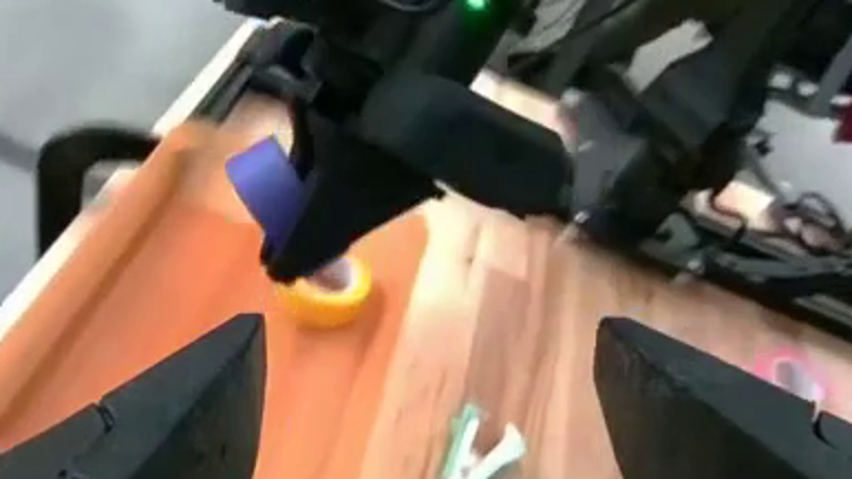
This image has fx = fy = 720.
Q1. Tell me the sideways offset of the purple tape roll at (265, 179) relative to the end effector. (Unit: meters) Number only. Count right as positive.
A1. -0.055

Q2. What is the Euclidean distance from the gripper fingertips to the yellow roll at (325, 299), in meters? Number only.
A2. 0.369

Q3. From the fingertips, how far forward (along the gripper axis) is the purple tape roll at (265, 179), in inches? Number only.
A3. 7.6

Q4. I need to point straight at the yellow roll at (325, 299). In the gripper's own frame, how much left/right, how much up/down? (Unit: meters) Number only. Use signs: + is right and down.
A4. -0.042, 0.145

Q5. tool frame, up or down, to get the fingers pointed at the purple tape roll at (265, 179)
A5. down

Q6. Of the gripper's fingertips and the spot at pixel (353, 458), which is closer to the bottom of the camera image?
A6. the spot at pixel (353, 458)

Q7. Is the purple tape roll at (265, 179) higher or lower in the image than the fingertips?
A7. higher

